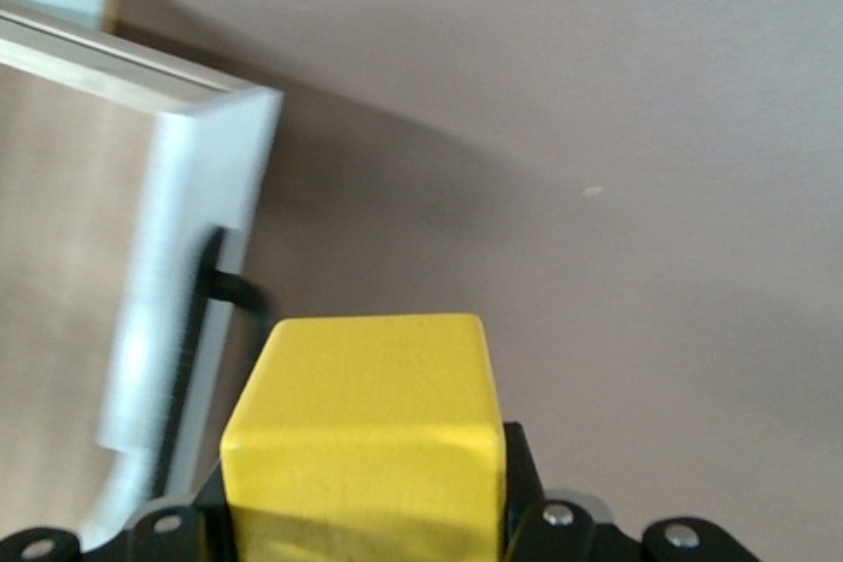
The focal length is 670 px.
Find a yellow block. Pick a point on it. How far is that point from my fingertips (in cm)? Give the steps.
Where the fingertips would meet: at (379, 453), depth ≈ 16.4 cm
Yellow block: at (363, 441), depth ≈ 11.0 cm
Forward = object depth - fingertip depth = 11.0 - 16.4 = -5.4 cm
Right of the fingertips ≈ 0.1 cm
Down from the fingertips ≈ -2.2 cm
Total distance = √(forward² + right² + down²) = √((-5.4)² + 0.1² + (-2.2)²) = 5.8 cm
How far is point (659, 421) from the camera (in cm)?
41.2
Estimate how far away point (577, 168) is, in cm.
38.2
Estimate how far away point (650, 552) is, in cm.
10.5
